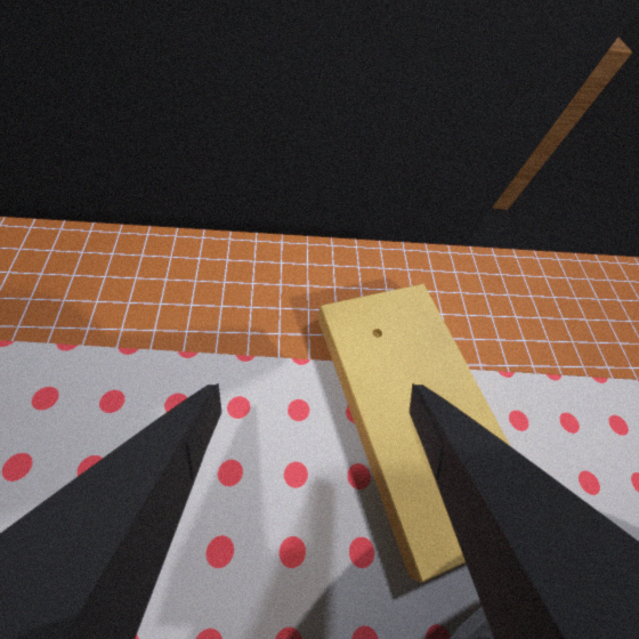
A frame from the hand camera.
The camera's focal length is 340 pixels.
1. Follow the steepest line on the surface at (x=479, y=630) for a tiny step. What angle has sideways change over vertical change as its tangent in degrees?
About 43 degrees
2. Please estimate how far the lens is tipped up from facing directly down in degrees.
About 30 degrees
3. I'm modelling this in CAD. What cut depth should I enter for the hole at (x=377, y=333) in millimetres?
About 3 millimeters
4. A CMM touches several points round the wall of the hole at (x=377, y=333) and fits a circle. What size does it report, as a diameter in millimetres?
About 5 millimeters
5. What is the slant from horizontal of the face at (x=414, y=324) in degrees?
About 0 degrees
